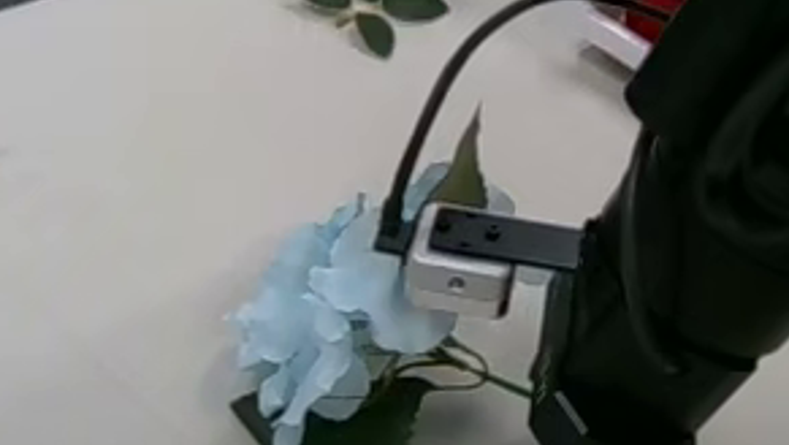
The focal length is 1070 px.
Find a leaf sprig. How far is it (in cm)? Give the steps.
Location: (361, 1)
Edges: (306, 7), (447, 12)
Apparent span = sqrt((447 - 306)**2 + (12 - 7)**2) = 141 px
Real span ~ 10.9 cm
Depth = focal length * real span / apparent span = 1070 * 10.9 / 141 = 82.7 cm
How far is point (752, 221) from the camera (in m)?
0.341
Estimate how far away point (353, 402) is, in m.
0.470
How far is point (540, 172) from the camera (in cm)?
70.8
